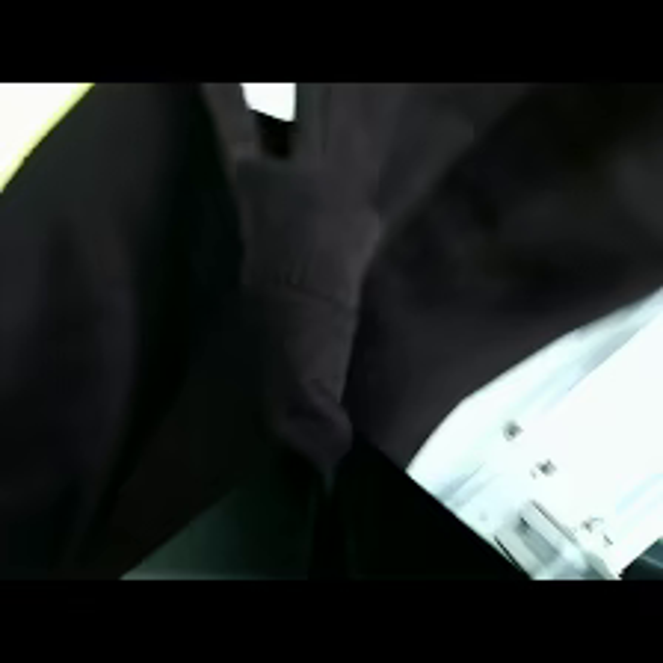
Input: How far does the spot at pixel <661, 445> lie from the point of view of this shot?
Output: From where the picture was taken, the spot at pixel <661, 445> is about 443 millimeters away.
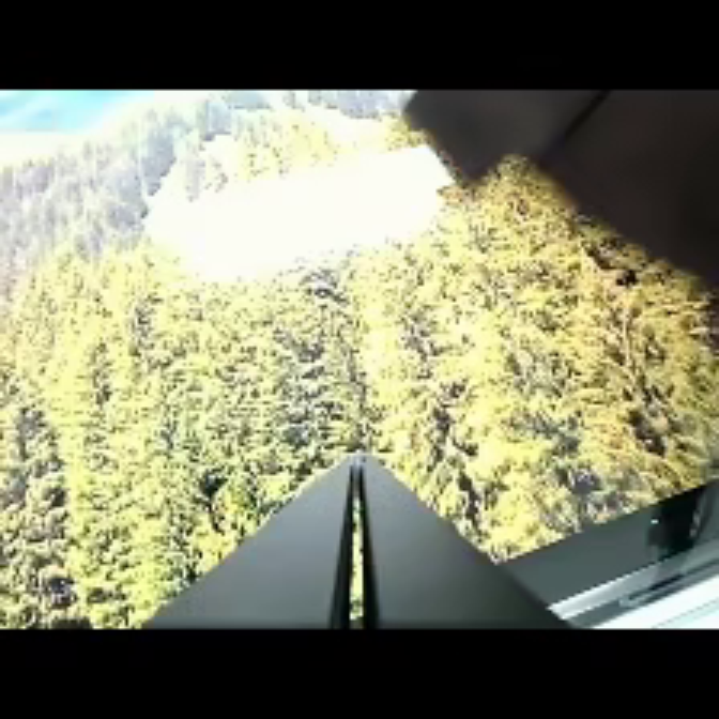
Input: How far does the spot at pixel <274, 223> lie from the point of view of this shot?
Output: From where the picture was taken, the spot at pixel <274, 223> is about 536 millimeters away.
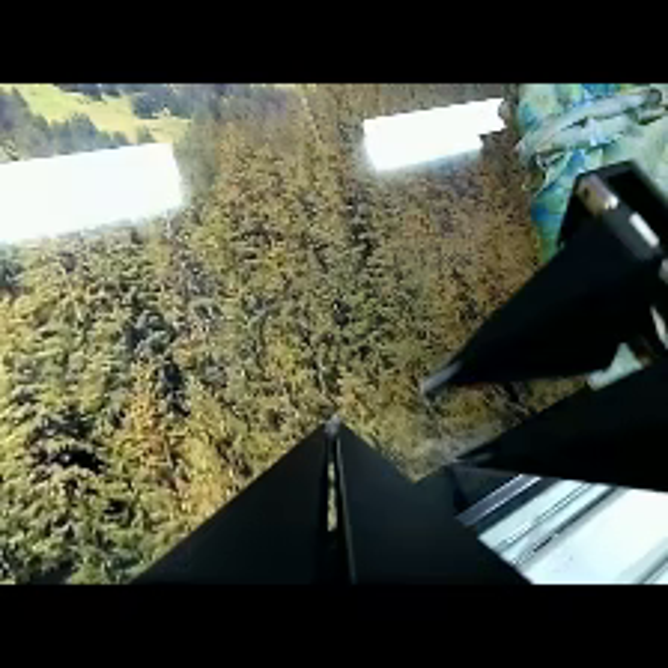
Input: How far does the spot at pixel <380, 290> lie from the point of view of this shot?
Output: From where the picture was taken, the spot at pixel <380, 290> is about 558 millimeters away.
